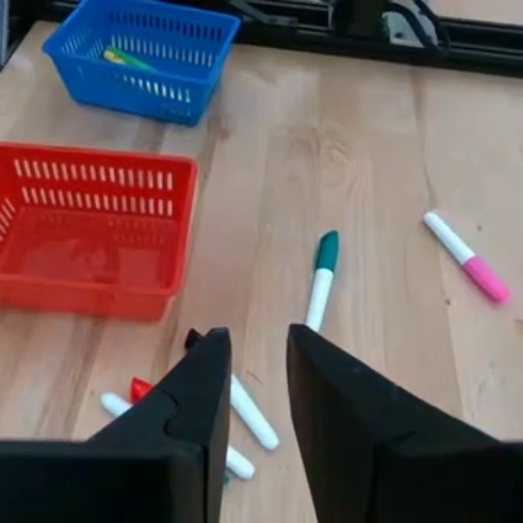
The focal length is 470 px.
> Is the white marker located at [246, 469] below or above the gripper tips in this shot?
The white marker located at [246, 469] appears below the gripper tips in the shot.
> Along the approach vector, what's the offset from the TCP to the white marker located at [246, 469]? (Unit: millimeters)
110 mm ahead.
